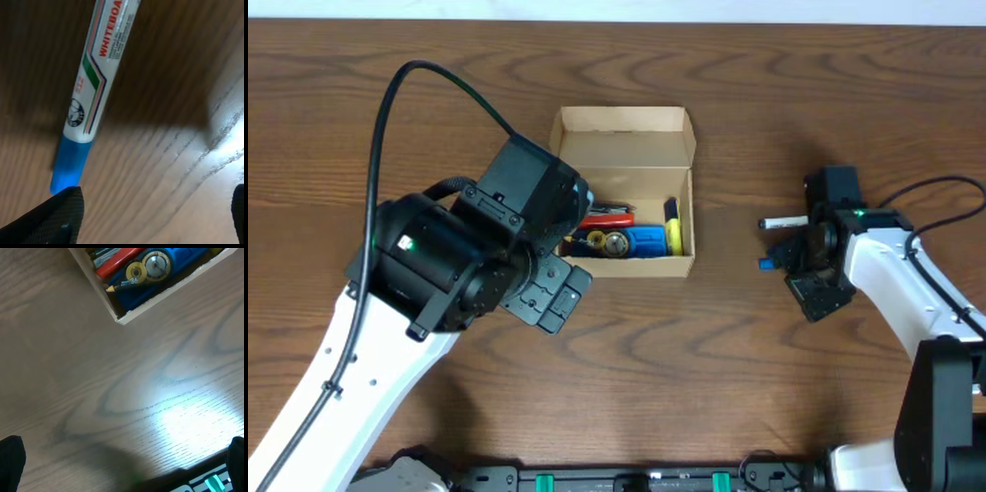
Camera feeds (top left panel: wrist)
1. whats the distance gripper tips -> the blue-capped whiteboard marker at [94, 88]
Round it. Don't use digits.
two inches
